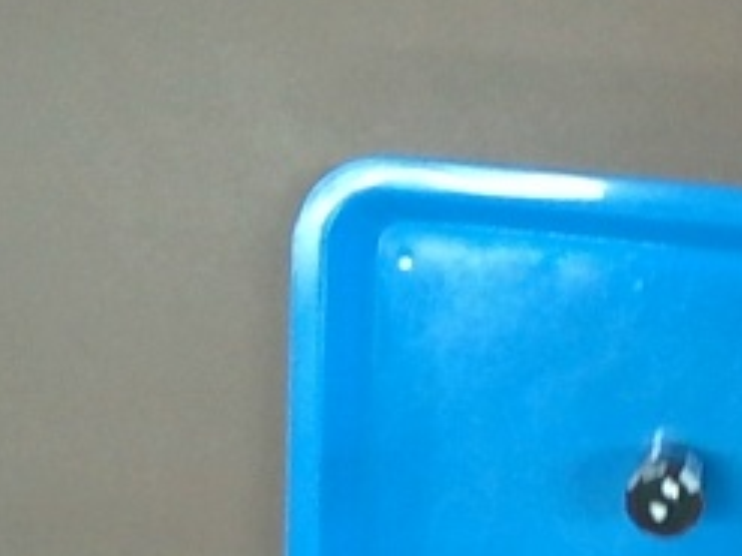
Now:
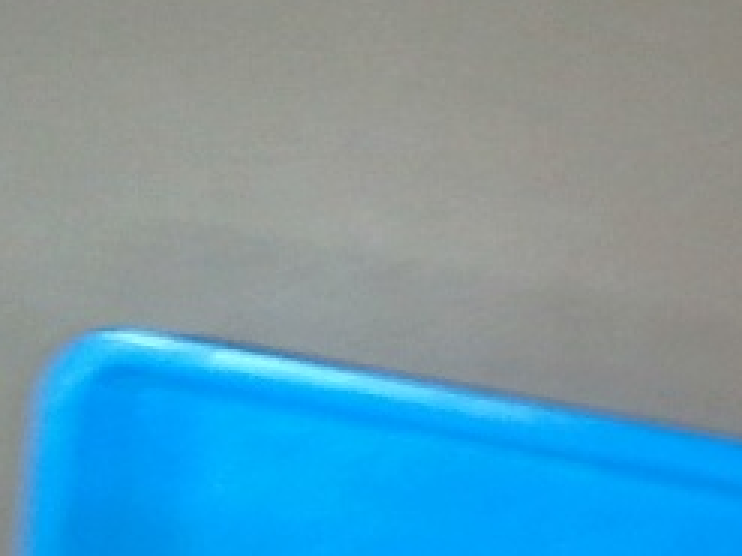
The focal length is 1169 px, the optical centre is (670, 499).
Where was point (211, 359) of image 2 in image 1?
[463, 180]
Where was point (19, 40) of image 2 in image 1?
out of view
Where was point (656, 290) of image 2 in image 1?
out of view
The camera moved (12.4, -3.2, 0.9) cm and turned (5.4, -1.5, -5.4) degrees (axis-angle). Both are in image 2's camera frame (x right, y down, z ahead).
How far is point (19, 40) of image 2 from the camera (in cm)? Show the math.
In image 1: out of view, so can't triangulate
Depth ~ 46.7 cm
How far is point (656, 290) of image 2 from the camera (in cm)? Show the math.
In image 1: out of view, so can't triangulate
Depth ~ 45.8 cm
